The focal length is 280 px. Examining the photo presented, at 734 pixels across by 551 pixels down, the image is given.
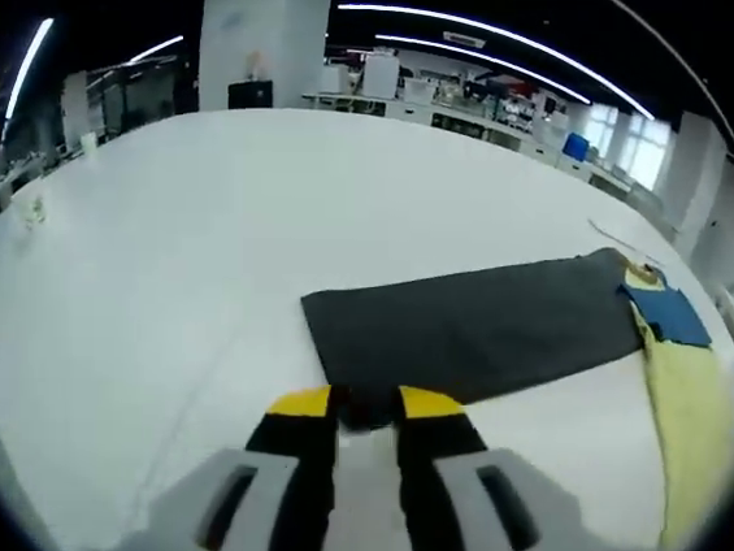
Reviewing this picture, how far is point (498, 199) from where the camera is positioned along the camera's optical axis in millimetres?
376

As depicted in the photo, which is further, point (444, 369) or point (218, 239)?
point (218, 239)

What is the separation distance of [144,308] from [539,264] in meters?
0.35

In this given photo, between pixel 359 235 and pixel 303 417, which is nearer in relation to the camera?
pixel 303 417

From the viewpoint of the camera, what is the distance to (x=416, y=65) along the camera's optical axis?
4.70 metres

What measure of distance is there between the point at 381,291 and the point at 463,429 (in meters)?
0.12

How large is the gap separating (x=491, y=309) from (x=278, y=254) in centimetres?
16.8

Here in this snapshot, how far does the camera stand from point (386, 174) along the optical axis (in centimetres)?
38.1

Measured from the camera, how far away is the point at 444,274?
0.697ft

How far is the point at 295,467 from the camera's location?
0.06 metres

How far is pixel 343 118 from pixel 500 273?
800mm

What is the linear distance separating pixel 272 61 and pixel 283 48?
17.4cm

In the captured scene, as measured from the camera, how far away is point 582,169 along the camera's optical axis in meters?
1.77

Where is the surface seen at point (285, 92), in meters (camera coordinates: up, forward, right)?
(1.647, 1.996, -0.731)

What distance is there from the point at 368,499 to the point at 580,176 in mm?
2777

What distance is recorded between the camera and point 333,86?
1.92m

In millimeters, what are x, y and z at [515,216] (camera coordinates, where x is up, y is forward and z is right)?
(82, 337, 207)

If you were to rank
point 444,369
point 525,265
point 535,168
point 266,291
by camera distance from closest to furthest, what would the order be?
point 444,369
point 266,291
point 525,265
point 535,168

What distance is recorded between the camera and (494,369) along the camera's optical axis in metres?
0.15

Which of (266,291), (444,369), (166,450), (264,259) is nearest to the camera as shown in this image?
(166,450)

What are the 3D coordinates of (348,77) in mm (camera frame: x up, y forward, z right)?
(1738, 1948, -152)

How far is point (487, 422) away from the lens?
120 mm

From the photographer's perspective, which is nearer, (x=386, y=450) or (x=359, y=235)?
(x=386, y=450)
